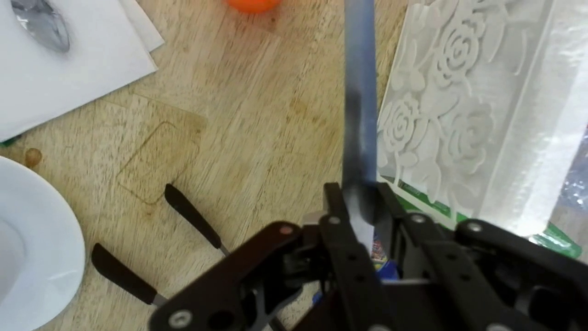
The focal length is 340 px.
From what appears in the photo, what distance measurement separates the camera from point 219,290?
91mm

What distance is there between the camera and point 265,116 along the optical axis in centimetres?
30.1

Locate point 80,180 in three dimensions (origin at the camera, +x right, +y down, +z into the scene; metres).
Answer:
(-0.187, 0.011, 0.292)

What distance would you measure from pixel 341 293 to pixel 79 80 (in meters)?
0.282

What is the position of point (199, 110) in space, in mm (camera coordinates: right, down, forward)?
(-84, -50, 292)

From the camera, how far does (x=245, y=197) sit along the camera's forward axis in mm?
316

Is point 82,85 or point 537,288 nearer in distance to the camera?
point 537,288

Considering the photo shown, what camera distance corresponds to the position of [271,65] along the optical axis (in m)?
0.292

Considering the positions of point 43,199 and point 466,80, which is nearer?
point 466,80

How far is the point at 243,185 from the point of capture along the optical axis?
0.312 metres

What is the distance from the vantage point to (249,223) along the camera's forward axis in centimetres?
32.2

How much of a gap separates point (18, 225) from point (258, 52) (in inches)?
9.96

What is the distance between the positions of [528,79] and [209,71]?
22.6 cm

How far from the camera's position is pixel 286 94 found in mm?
299

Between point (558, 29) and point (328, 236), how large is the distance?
0.471 ft

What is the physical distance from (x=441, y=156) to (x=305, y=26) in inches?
6.30

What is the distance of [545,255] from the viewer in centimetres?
10.4

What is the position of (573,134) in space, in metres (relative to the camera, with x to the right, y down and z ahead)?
(0.130, -0.016, 0.159)

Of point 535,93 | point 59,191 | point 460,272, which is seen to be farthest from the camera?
point 59,191

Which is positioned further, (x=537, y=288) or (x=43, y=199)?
(x=43, y=199)

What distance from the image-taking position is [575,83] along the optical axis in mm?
153

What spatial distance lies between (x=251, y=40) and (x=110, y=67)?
0.115m

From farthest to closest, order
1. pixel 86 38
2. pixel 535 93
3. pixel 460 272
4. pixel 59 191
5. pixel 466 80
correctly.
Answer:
pixel 59 191
pixel 86 38
pixel 466 80
pixel 535 93
pixel 460 272
